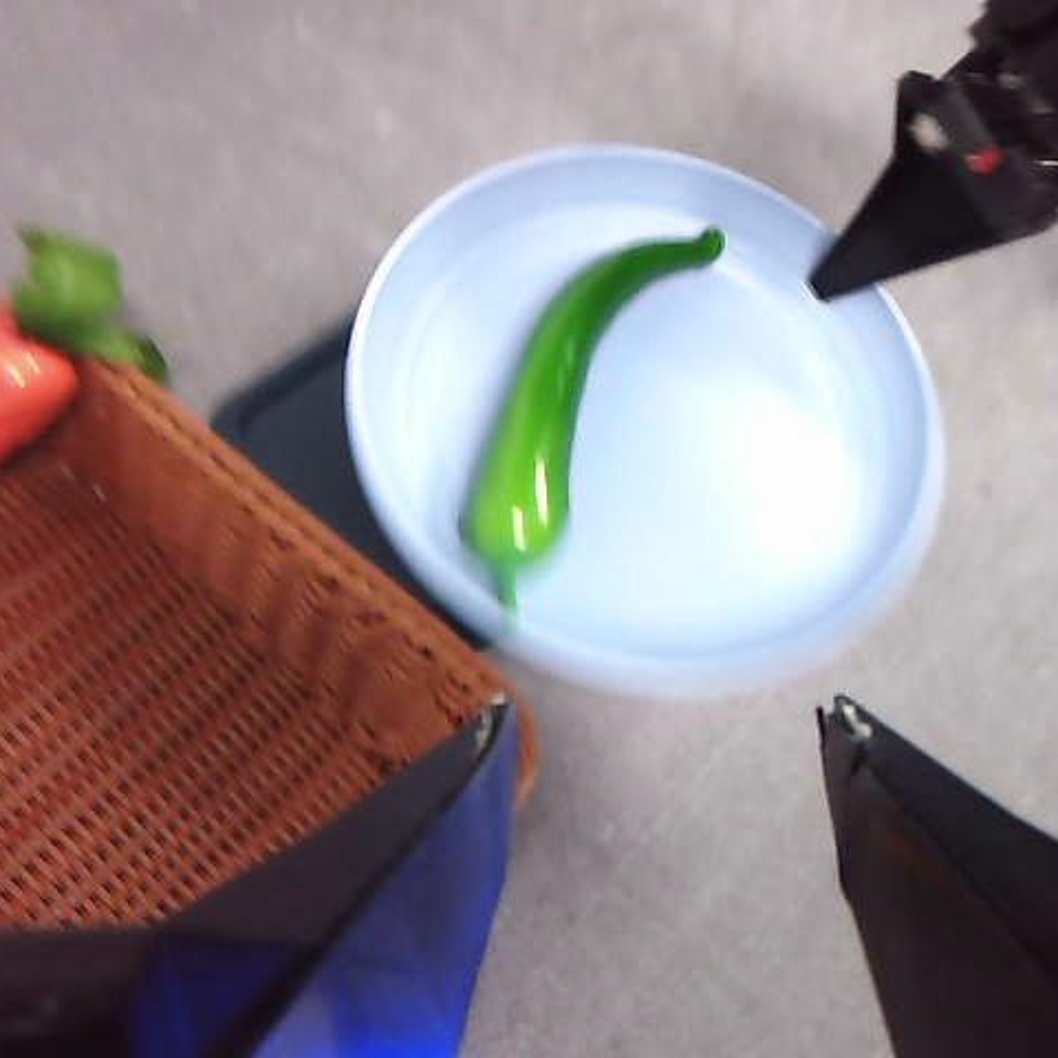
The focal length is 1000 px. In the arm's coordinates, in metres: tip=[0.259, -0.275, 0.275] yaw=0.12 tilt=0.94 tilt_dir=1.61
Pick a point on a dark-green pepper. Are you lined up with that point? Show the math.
Dark-green pepper: at (516, 512)
Where the gripper would land, going straight down: (592, 1014)
Error right in the picture ≈ -0.033 m
Error up in the picture ≈ 0.114 m
Picture right, in the arm's axes = (cos(yaw), sin(yaw)) = (cos(0.12), sin(0.12)) = (0.993, 0.120)
Picture up, in the arm's axes = (-sin(yaw), cos(yaw)) = (-0.120, 0.993)
Move = error right × picture right + error up × picture up = -0.033 × (0.993, 0.120) + 0.114 × (-0.120, 0.993) = (-0.046, 0.109) m
New position = tip + move = (0.259, -0.275) + (-0.046, 0.109) = (0.213, -0.166) m
Distance to move = √((-0.046)² + 0.109²) = 0.118 m
Lined up (within 0.02 m)? 0.118 ≥ 0.02, so no
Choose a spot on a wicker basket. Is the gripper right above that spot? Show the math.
Wicker basket: at (188, 673)
Where the gripper would land, going straight down: (592, 1014)
Error right in the picture ≈ -0.155 m
Error up in the picture ≈ 0.110 m
Picture right, in the arm's axes = (cos(yaw), sin(yaw)) = (cos(0.12), sin(0.12)) = (0.993, 0.120)
Picture up, in the arm's axes = (-sin(yaw), cos(yaw)) = (-0.120, 0.993)
Move = error right × picture right + error up × picture up = -0.155 × (0.993, 0.120) + 0.110 × (-0.120, 0.993) = (-0.167, 0.091) m
New position = tip + move = (0.259, -0.275) + (-0.167, 0.091) = (0.092, -0.184) m
Distance to move = √((-0.167)² + 0.091²) = 0.190 m
Lined up (within 0.02 m)? 0.190 ≥ 0.02, so no
